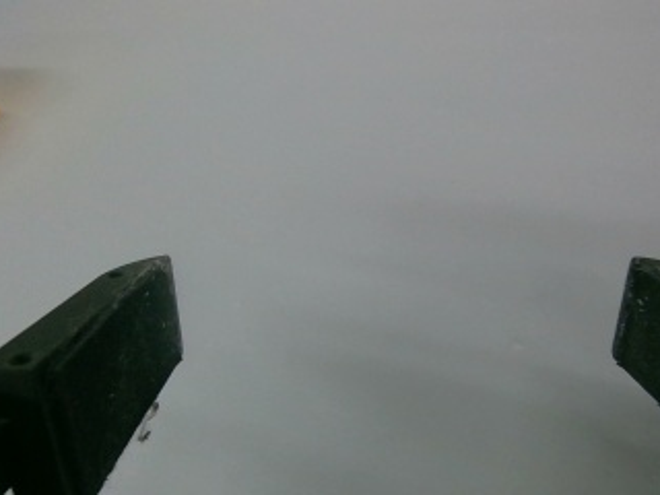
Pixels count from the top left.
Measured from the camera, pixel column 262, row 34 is 10 in away.
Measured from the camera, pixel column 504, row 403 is 4 in away.
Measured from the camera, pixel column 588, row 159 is 6 in away.
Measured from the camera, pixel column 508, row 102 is 7 in away.
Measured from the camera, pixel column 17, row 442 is 2 in away.
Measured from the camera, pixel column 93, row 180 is 9 in away.
